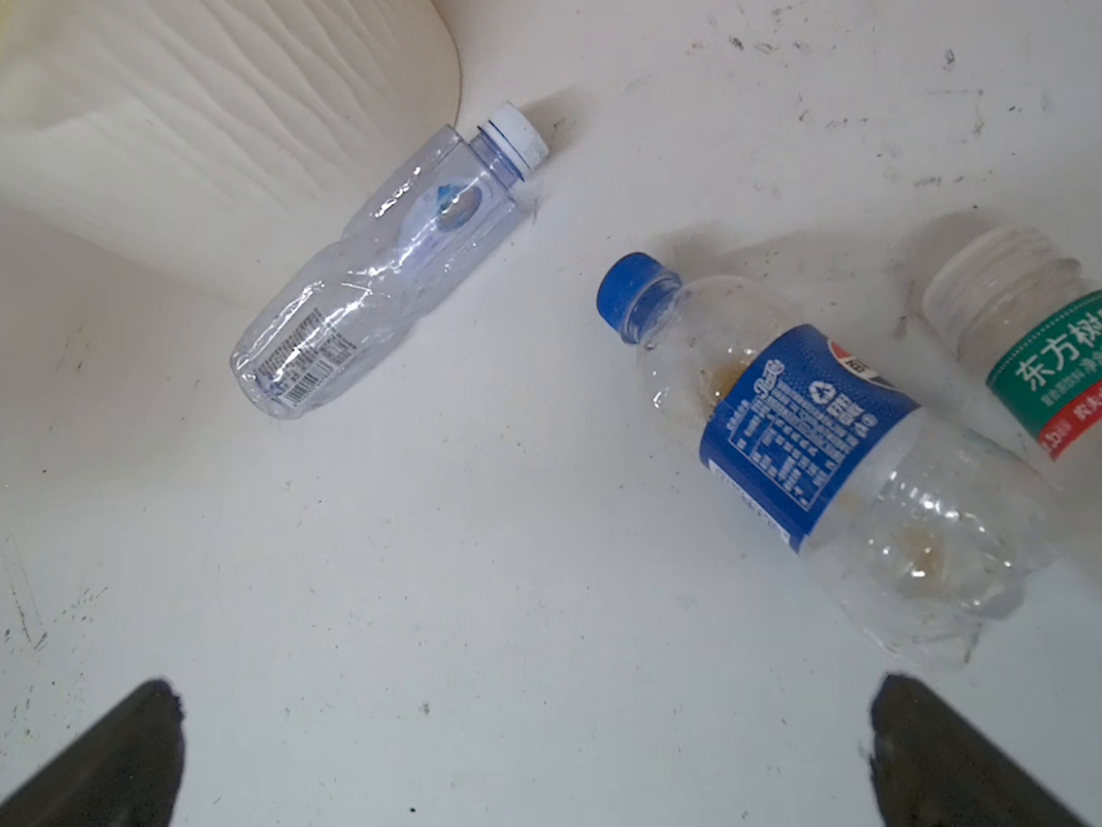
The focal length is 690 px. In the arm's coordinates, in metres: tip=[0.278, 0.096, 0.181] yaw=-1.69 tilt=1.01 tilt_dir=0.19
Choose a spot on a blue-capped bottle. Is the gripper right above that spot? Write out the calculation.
Blue-capped bottle: pixel (906, 507)
Spot straight below the gripper: (751, 717)
Gap right in the picture ~ 0.058 m
Gap up in the picture ~ 0.047 m
Picture right, in the arm's axes = (cos(yaw), sin(yaw)) = (cos(-1.69), sin(-1.69)) = (-0.119, -0.993)
Picture up, in the arm's axes = (-sin(yaw), cos(yaw)) = (0.993, -0.119)
Move = gap right * picture right + gap up * picture up = 0.058 * (-0.119, -0.993) + 0.047 * (0.993, -0.119) = (0.040, -0.063) m
New position = tip + move = (0.278, 0.096) + (0.040, -0.063) = (0.318, 0.033) m
Distance to move = sqrt(0.040**2 + (-0.063)**2) = 0.075 m
Lined up (within 0.02 m)? 0.075 >= 0.02, so no
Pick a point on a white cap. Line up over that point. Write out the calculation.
White cap: pixel (1009, 254)
Spot straight below the gripper: (751, 717)
Gap right in the picture ~ 0.101 m
Gap up in the picture ~ 0.117 m
Picture right, in the arm's axes = (cos(yaw), sin(yaw)) = (cos(-1.69), sin(-1.69)) = (-0.119, -0.993)
Picture up, in the arm's axes = (-sin(yaw), cos(yaw)) = (0.993, -0.119)
Move = gap right * picture right + gap up * picture up = 0.101 * (-0.119, -0.993) + 0.117 * (0.993, -0.119) = (0.104, -0.114) m
New position = tip + move = (0.278, 0.096) + (0.104, -0.114) = (0.382, -0.018) m
Distance to move = sqrt(0.104**2 + (-0.114)**2) = 0.154 m
Already lined up (within 0.02 m)? 0.154 >= 0.02, so no
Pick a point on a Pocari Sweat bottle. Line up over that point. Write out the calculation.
Pocari Sweat bottle: pixel (445, 210)
Spot straight below the gripper: (751, 717)
Gap right in the picture ~ -0.099 m
Gap up in the picture ~ 0.192 m
Picture right, in the arm's axes = (cos(yaw), sin(yaw)) = (cos(-1.69), sin(-1.69)) = (-0.119, -0.993)
Picture up, in the arm's axes = (-sin(yaw), cos(yaw)) = (0.993, -0.119)
Move = gap right * picture right + gap up * picture up = -0.099 * (-0.119, -0.993) + 0.192 * (0.993, -0.119) = (0.202, 0.075) m
New position = tip + move = (0.278, 0.096) + (0.202, 0.075) = (0.480, 0.171) m
Distance to move = sqrt(0.202**2 + 0.075**2) = 0.215 m
Already lined up (within 0.02 m)? 0.215 >= 0.02, so no
